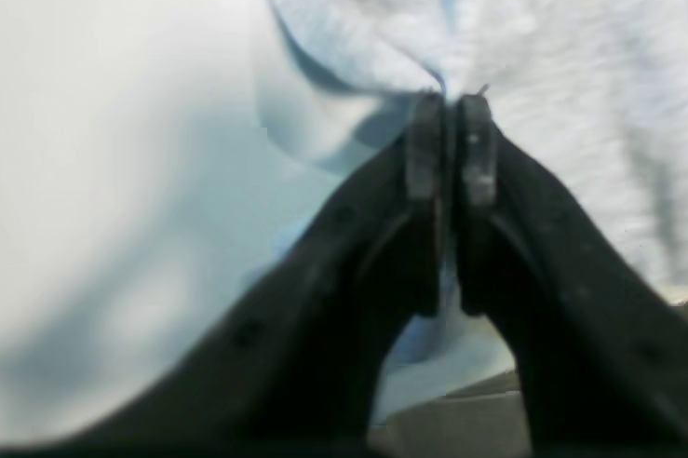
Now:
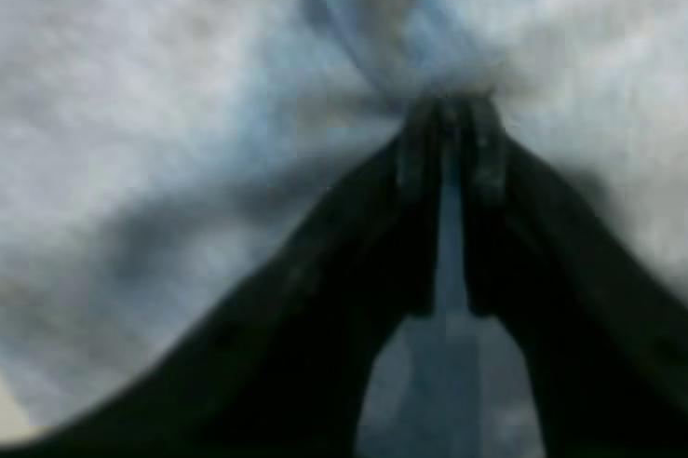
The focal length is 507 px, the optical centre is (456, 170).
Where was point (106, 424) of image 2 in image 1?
on the gripper
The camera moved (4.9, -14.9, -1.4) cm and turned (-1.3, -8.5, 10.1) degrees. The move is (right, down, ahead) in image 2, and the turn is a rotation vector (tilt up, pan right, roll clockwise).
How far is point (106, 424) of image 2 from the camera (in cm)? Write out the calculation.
Same point in image 1: it moves with the camera, so can't triangulate
Estimated depth ≈ 5.1 cm
